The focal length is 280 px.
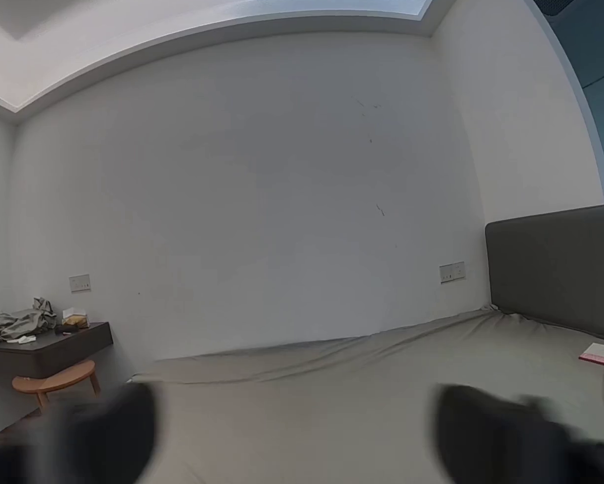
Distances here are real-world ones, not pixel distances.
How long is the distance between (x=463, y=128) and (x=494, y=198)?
0.501 m

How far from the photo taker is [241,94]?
144.8 cm

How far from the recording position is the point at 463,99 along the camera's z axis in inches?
57.16

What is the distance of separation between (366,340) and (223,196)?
1.038 meters

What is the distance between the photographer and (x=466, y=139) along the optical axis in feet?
4.955

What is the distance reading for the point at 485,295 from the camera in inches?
57.62

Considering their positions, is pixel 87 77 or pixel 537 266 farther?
pixel 87 77

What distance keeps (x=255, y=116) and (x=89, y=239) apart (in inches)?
47.64

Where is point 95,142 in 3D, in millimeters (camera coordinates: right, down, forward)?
(-1294, -645, 1388)

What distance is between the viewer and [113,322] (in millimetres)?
1356

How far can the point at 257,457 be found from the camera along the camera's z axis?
1.817 feet

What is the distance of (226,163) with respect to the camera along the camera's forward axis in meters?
1.424

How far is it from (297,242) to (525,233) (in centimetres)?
116.8

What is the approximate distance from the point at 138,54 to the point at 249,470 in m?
2.107

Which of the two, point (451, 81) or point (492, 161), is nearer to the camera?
point (492, 161)

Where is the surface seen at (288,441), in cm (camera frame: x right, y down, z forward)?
(-3.4, 52.1, 61.2)

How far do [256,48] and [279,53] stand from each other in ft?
0.493

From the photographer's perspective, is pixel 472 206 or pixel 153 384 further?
pixel 472 206

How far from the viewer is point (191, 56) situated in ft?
4.747

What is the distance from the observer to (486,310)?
1.401 metres

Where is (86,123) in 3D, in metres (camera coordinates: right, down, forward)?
(-1.410, -0.802, 1.389)
